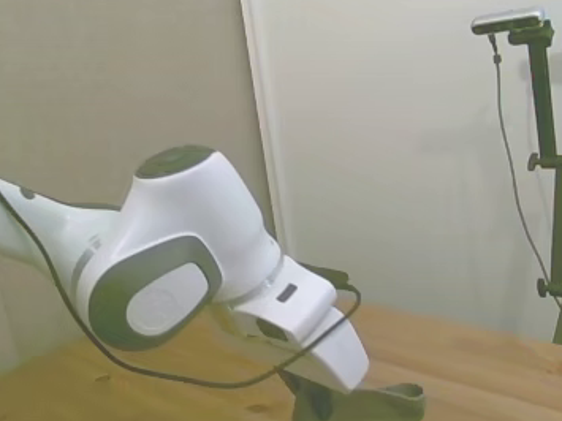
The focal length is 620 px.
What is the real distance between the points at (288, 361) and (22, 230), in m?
0.277
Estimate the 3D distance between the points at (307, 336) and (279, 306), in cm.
3.7
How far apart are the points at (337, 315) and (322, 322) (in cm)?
1.7
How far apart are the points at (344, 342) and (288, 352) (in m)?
0.067
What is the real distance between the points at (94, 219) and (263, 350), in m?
0.217
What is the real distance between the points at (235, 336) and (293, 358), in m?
0.091
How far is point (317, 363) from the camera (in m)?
0.577
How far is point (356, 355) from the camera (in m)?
0.575
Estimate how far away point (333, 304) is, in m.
0.570
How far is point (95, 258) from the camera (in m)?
0.497
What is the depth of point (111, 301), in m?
0.476
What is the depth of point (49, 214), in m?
0.554
